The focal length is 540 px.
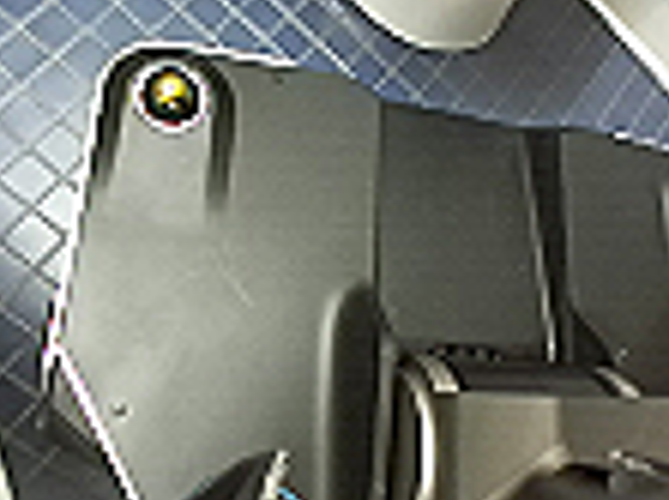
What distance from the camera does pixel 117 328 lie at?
14.79 inches

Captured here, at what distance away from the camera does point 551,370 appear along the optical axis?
40.6 centimetres

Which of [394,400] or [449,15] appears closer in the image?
[394,400]

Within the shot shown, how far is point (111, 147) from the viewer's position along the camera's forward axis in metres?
0.407

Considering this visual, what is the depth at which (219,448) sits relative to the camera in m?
0.373

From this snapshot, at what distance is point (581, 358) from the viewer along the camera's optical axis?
469 millimetres

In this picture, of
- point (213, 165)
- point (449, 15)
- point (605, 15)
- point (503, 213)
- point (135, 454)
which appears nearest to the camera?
point (135, 454)

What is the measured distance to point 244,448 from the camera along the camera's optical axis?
37.7 centimetres

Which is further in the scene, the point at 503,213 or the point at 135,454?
the point at 503,213

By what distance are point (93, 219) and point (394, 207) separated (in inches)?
10.12

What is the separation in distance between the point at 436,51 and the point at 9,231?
0.637 metres

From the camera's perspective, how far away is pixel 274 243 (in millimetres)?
426

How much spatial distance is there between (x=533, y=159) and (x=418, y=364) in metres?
0.298

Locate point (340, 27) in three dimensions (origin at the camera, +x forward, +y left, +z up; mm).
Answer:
(791, -9, 323)

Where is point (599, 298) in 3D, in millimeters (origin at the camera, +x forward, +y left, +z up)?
(498, -250, -45)

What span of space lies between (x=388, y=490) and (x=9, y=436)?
0.477 meters

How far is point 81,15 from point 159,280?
475 mm

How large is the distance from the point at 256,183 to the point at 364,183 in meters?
0.092

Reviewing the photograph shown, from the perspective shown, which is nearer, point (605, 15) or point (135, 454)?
point (135, 454)

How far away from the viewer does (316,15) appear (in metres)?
0.782

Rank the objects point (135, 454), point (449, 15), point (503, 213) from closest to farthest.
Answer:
point (135, 454)
point (503, 213)
point (449, 15)

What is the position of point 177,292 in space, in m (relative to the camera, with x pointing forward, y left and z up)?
(0.395, 0.114, -0.031)

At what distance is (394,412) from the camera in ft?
1.221
